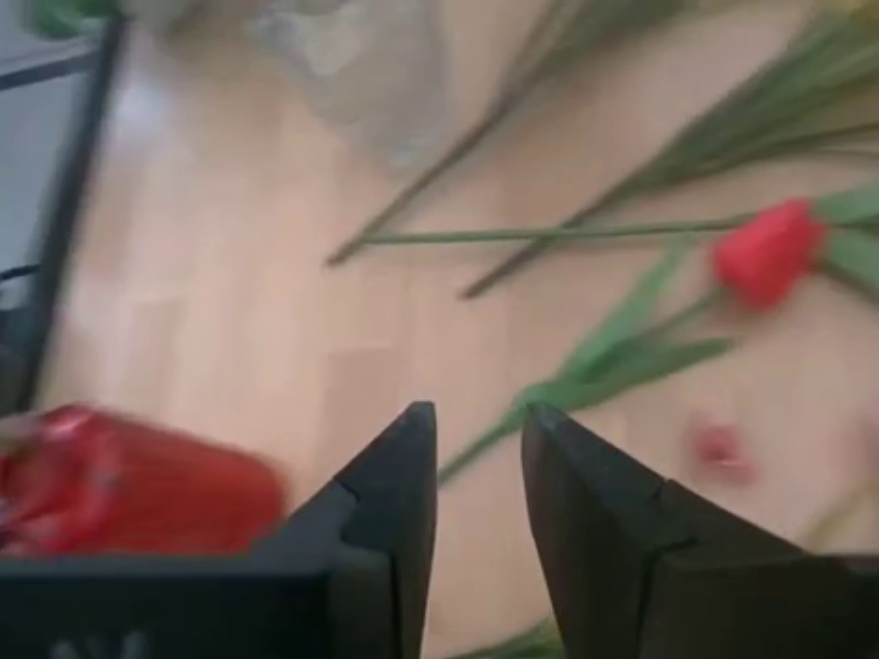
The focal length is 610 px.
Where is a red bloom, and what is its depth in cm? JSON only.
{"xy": [762, 254], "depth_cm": 23.2}
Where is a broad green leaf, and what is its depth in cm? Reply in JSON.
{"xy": [863, 260], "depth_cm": 24.6}
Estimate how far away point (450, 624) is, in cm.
24.8
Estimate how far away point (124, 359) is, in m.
0.347
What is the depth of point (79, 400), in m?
0.346
